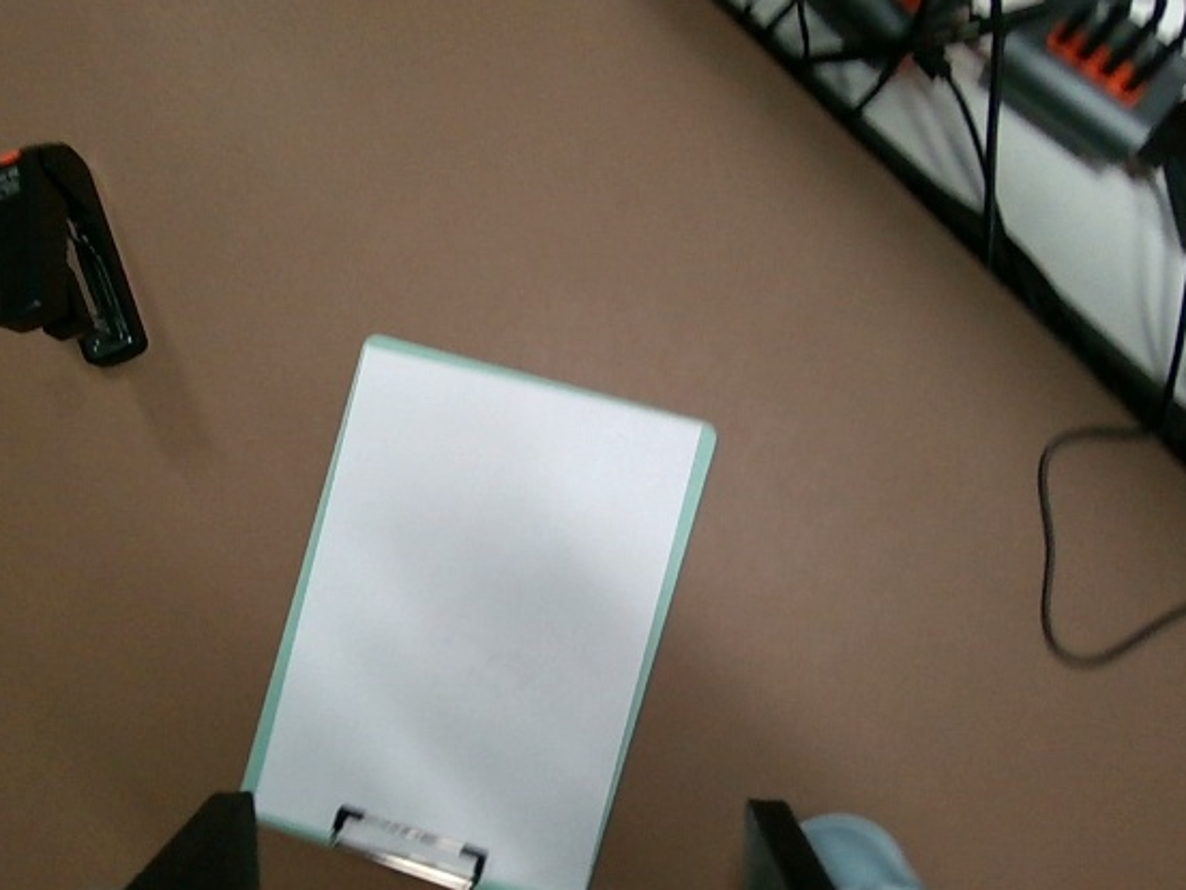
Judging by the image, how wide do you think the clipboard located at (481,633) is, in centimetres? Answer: 22.2 cm
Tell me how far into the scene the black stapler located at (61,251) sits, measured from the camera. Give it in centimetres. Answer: 47.2 cm
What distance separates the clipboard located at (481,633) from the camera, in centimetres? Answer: 50.1 cm
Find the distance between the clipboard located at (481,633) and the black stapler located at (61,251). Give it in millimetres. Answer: 328 mm
